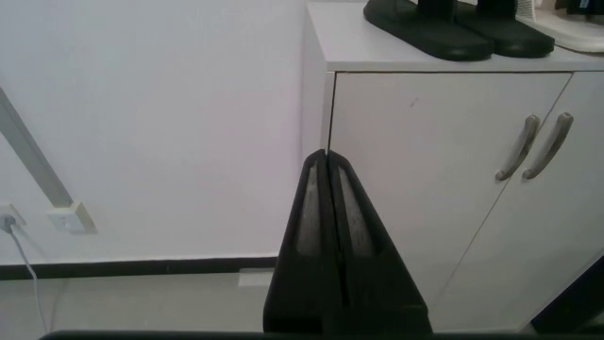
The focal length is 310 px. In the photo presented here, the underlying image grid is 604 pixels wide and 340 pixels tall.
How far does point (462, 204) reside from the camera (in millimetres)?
412

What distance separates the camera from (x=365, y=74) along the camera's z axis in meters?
0.279

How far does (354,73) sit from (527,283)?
572mm

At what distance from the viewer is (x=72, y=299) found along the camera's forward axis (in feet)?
2.727

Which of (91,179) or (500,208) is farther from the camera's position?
(91,179)

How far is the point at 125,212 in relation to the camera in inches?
29.08

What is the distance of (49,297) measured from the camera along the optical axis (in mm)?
831

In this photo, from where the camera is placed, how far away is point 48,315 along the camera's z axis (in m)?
0.802

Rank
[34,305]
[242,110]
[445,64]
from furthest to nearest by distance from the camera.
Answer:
[34,305], [242,110], [445,64]

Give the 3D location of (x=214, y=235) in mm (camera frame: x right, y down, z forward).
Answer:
(-227, 165, 813)

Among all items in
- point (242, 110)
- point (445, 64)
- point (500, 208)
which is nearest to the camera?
point (445, 64)

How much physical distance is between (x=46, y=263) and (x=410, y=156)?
0.986 metres

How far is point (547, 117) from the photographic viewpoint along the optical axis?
1.097 feet

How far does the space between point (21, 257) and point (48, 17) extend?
0.677 meters

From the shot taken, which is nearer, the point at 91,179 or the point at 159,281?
the point at 91,179

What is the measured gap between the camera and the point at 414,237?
0.449 meters

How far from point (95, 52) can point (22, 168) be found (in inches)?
13.11

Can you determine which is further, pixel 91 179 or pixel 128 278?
pixel 128 278

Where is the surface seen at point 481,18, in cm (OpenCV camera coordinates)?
(20.6, -17.6, 34.4)

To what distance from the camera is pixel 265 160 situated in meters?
0.667

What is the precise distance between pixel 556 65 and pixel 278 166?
495 millimetres

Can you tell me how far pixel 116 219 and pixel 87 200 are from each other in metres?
0.079

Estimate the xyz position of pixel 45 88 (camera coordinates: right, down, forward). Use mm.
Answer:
(-453, -152, 541)
